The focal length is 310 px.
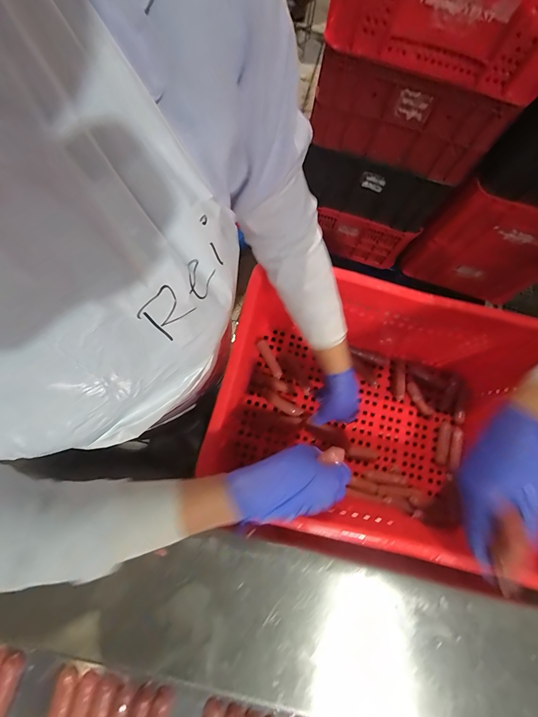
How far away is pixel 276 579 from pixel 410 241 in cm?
129.7

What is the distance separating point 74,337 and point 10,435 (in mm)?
81

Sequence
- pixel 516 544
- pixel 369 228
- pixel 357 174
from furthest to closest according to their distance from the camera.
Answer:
pixel 369 228, pixel 357 174, pixel 516 544

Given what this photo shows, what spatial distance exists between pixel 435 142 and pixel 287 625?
1140mm

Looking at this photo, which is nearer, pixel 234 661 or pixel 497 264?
pixel 234 661

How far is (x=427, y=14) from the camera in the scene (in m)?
0.661

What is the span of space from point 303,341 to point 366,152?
0.707 m

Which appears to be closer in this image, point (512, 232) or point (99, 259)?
point (99, 259)

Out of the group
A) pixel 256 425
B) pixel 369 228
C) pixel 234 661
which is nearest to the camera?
pixel 234 661

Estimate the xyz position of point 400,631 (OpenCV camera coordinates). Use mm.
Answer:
(165, 344, 392)

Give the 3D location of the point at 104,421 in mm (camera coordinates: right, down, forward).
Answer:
(-120, 46, 227)

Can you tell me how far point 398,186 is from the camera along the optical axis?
1.042 meters

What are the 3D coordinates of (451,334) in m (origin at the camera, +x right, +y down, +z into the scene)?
(0.310, -0.041, 0.527)

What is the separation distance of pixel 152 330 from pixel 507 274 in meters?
1.580

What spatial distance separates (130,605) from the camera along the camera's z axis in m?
0.367

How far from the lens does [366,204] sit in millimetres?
1141

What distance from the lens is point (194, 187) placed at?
0.186m

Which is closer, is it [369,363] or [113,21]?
[113,21]

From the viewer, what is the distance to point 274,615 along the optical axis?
0.375 meters

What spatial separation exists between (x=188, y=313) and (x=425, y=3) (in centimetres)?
92.0

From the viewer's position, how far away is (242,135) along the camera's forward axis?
206 mm

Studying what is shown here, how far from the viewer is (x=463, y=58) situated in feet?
2.299

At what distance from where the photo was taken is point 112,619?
1.187 ft
